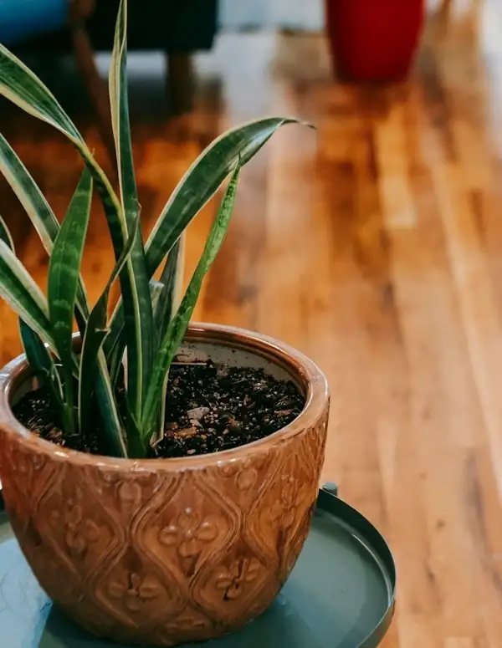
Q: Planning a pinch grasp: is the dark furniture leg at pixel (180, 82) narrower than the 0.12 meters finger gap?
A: Yes.
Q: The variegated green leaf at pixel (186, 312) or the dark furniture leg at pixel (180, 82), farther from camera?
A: The dark furniture leg.
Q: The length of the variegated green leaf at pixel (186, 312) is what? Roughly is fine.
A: 0.2 meters.
